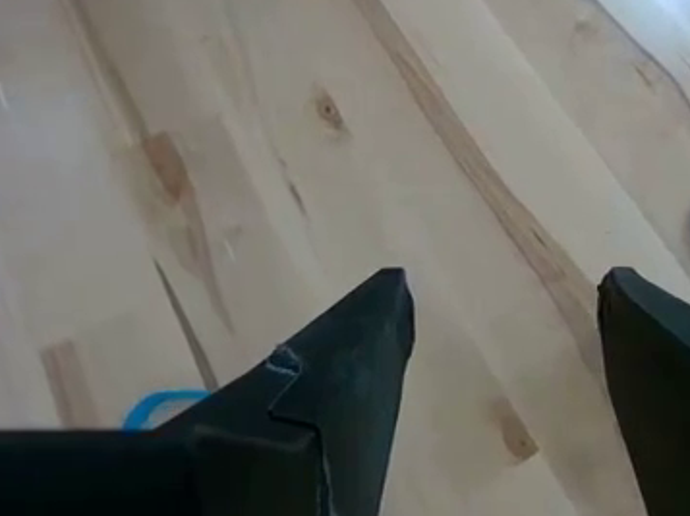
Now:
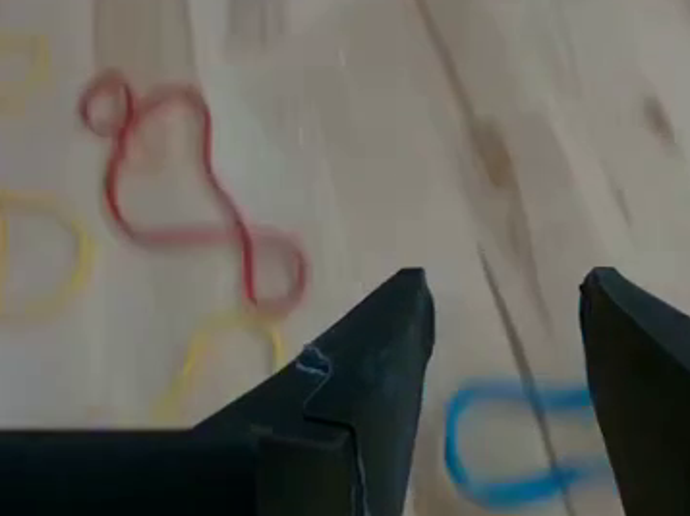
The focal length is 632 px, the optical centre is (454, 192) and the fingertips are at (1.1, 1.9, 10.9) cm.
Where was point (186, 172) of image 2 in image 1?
out of view
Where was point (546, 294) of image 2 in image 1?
[226, 302]
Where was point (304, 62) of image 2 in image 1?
out of view
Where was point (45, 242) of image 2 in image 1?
out of view
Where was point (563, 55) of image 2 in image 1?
[236, 59]
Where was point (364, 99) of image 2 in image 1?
[26, 131]
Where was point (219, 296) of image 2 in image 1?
out of view
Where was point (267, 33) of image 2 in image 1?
out of view
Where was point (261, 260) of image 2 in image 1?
out of view
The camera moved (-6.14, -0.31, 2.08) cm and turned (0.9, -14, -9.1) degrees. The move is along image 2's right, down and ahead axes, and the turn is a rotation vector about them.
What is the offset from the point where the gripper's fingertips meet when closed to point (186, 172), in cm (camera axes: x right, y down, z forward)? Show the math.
In image 1: out of view, so can't triangulate
Depth ≈ 24.2 cm
Right of the camera = (x − centre x) × depth ÷ focal length = (186 − 454) × 24.2 ÷ 632 = -10.3 cm
Down from the camera = (y − centre y) × depth ÷ focal length = (172 − 192) × 24.2 ÷ 632 = -0.8 cm
From the fingertips = (right, down, depth) − fingertips = (-10.3, -0.8, 24.2) − (1.1, 1.9, 10.9) = (-11.4, -2.7, 13.3) cm
Would closing now pinch that exact spot? no
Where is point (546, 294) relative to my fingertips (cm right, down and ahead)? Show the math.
In image 1: (226, 302)
Lens distortion: small
With the camera's turn undone = (226, 302) rotated by (-0.9, 14, 9.1) degrees = (374, 282)
Disparity in x = 374 − 546 = -172 px
Pixels from centre = 374 − 454 = -80 px
Depth = (focal length × move right − pixels from centre × move ahead) ÷ disparity = (632 × (-6.14) − (-80) × 2.08) ÷ (-172) = (-3880.48 − (-166.4)) ÷ (-172) = -3714.08 ÷ (-172) = 21.6 cm
Right of the camera = (x − centre x) × depth ÷ focal length = (546 − 454) × 21.6 ÷ 632 = 3.1 cm
Down from the camera = (y − centre y) × depth ÷ focal length = (294 − 192) × 21.6 ÷ 632 = 3.5 cm
From the fingertips = (right, down, depth) − fingertips = (3.1, 3.5, 21.6) − (1.1, 1.9, 10.9) = (2.0, 1.6, 10.7) cm
Would closing now pinch that exact spot? no
